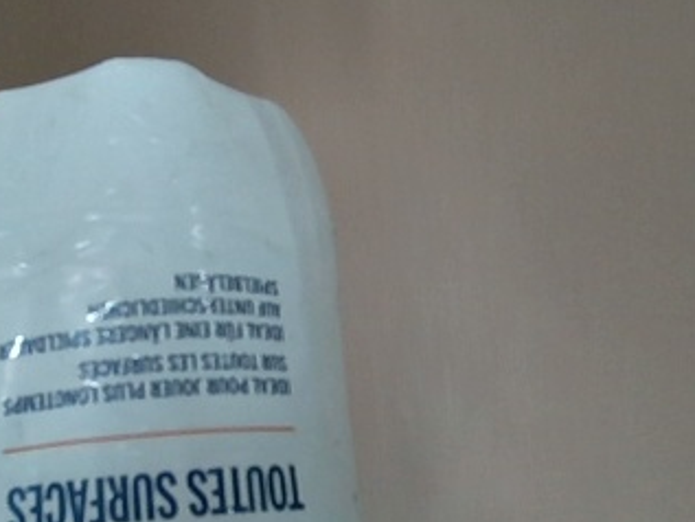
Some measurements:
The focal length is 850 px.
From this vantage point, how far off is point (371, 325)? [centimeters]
It's roughly 28.8 cm from the lens.
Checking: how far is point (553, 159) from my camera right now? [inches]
10.7 in or so.
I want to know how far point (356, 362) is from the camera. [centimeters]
Estimated at 29.3 cm.
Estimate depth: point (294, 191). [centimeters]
Around 14.1 cm.
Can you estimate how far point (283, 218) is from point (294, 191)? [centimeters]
Around 0.7 cm.
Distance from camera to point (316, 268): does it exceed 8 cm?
yes
